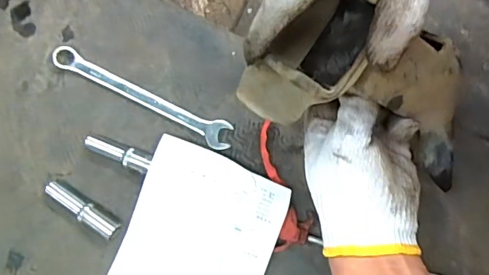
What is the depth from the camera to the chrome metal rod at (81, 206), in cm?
46.5
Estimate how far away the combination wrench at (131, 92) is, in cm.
50.5
